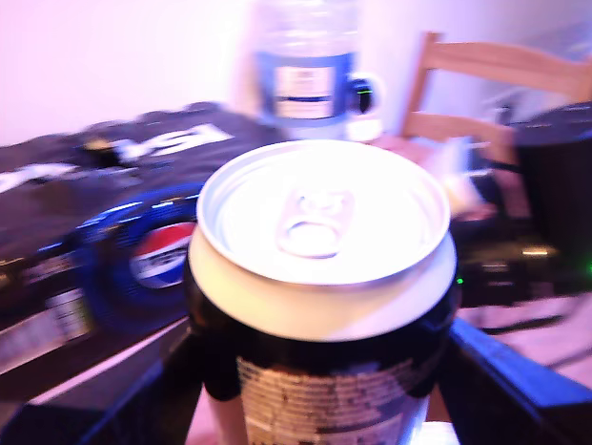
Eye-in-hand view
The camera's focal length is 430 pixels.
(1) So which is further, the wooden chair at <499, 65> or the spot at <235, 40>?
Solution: the wooden chair at <499, 65>
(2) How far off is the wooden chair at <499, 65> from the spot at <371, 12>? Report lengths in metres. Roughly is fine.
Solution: approx. 0.24 metres
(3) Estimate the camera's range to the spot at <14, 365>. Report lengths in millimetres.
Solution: approx. 315 millimetres
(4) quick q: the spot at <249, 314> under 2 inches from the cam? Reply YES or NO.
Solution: NO
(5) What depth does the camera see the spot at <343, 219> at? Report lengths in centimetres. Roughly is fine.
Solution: approx. 9 centimetres
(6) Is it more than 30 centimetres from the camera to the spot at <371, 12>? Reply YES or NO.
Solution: YES
